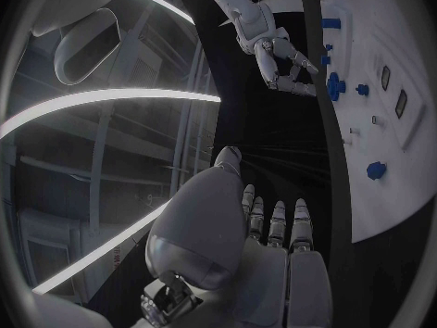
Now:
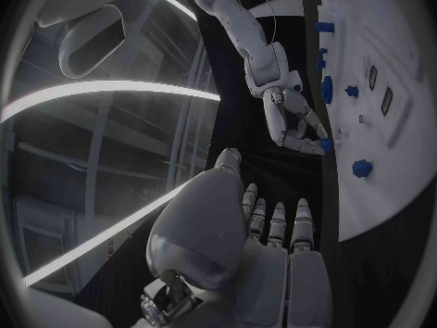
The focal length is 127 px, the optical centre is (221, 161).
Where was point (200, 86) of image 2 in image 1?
[200, 89]
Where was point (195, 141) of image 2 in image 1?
[198, 144]
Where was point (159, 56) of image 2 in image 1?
[158, 62]
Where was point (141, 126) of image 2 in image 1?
[142, 133]
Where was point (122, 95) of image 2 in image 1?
[122, 103]
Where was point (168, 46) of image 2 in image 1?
[167, 51]
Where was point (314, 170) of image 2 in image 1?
[319, 166]
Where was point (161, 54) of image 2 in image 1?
[159, 59]
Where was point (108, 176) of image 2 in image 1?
[112, 185]
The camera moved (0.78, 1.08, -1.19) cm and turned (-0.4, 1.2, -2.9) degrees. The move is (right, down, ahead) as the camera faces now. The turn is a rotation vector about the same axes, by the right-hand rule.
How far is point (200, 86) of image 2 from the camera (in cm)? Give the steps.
Match in image 1: (200, 89)
Lens distortion: too large to triangulate
Estimated depth: about 239.6 cm
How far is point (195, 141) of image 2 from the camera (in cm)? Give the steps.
Match in image 1: (198, 144)
Lens distortion: small
Corrected for the turn = (198, 144) rotated by (0.4, -1.2, 2.9) degrees = (196, 142)
Shift in x = 196 - 195 = 1 px, too small to triangulate
Estimated depth: about 231.2 cm
